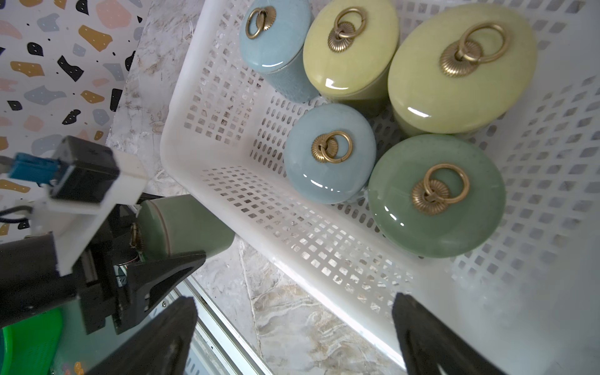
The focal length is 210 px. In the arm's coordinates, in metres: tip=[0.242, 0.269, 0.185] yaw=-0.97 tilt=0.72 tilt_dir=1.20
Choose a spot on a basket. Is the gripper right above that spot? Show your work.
Basket: pixel (511, 293)
Spot straight below the gripper: (345, 263)
Gap right in the picture ≈ 0.103 m
Gap up in the picture ≈ -0.006 m
Picture right, in the arm's axes = (cos(yaw), sin(yaw)) = (cos(-0.97), sin(-0.97)) = (0.565, -0.825)
Picture up, in the arm's axes = (-sin(yaw), cos(yaw)) = (0.825, 0.565)
Move = gap right × picture right + gap up × picture up = 0.103 × (0.565, -0.825) + (-0.006) × (0.825, 0.565) = (0.053, -0.088) m
Goal = tip + move = (0.242, 0.269) + (0.053, -0.088) = (0.295, 0.181) m
Length of the move = √(0.053² + (-0.088)²) = 0.103 m
Lined up (within 0.02 m)? 0.103 ≥ 0.02, so no
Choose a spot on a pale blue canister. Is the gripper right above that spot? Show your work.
Pale blue canister: pixel (272, 44)
Spot straight below the gripper: (345, 263)
Gap right in the picture ≈ -0.057 m
Gap up in the picture ≈ 0.184 m
Picture right, in the arm's axes = (cos(yaw), sin(yaw)) = (cos(-0.97), sin(-0.97)) = (0.565, -0.825)
Picture up, in the arm's axes = (-sin(yaw), cos(yaw)) = (0.825, 0.565)
Move = gap right × picture right + gap up × picture up = -0.057 × (0.565, -0.825) + 0.184 × (0.825, 0.565) = (0.120, 0.151) m
Goal = tip + move = (0.242, 0.269) + (0.120, 0.151) = (0.362, 0.420) m
Length of the move = √(0.120² + 0.151²) = 0.193 m
Lined up (within 0.02 m)? 0.193 ≥ 0.02, so no
